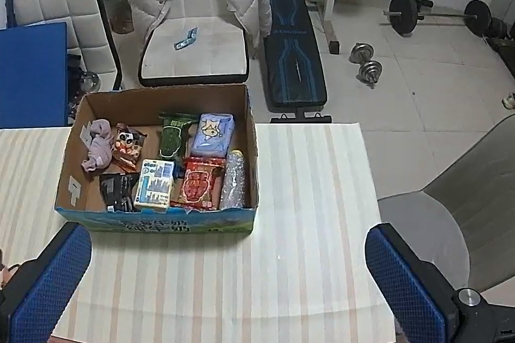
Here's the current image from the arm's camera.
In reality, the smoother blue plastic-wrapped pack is 7.0 centimetres wide.
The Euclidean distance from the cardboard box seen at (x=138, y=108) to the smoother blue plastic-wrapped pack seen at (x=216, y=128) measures 16.9 centimetres.
